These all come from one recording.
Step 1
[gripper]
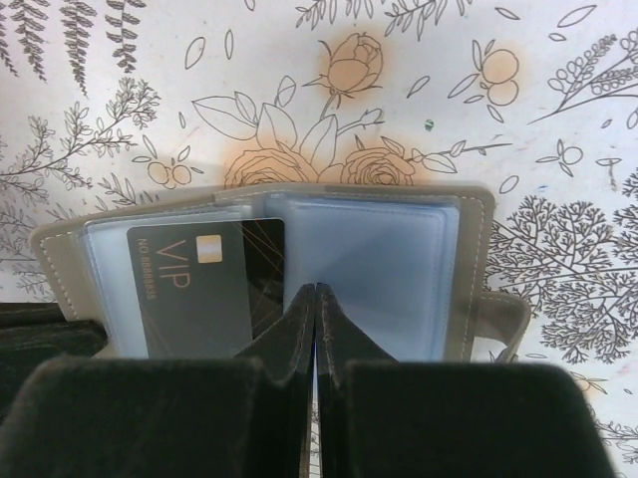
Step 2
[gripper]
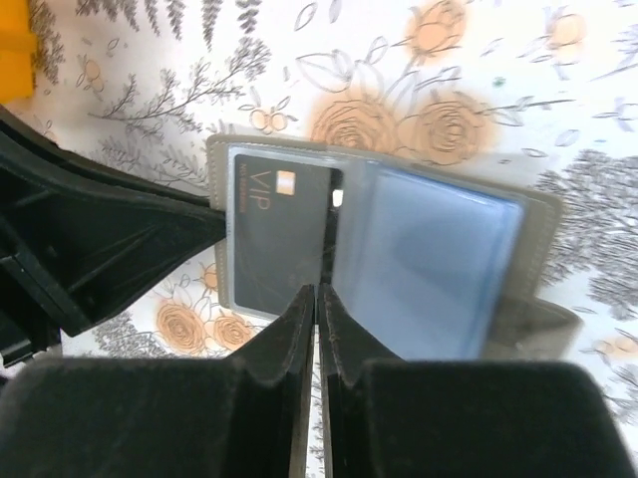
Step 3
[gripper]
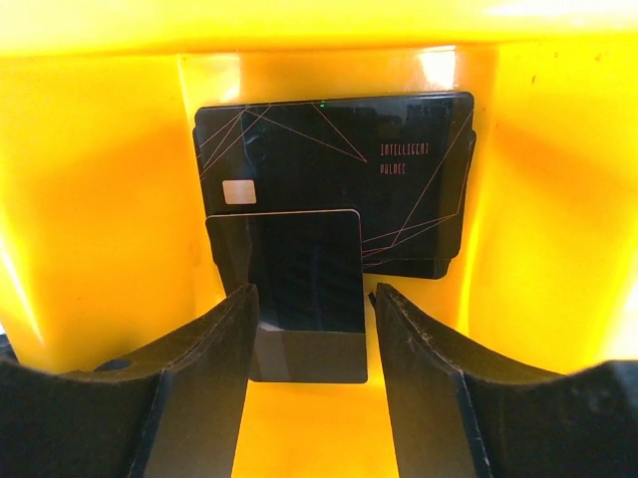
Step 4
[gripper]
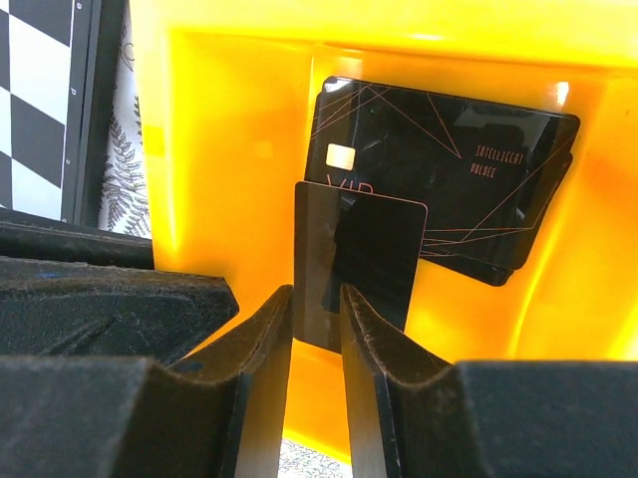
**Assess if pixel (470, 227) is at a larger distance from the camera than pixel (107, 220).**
Nope.

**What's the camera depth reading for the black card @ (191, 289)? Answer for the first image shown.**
Estimated at 145 millimetres.

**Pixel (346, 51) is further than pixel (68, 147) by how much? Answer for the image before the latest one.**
Pixel (346, 51) sits 31 millimetres further back.

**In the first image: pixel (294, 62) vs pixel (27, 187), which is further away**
Pixel (27, 187) is more distant.

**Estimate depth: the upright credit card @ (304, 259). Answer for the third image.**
That's 146 millimetres.

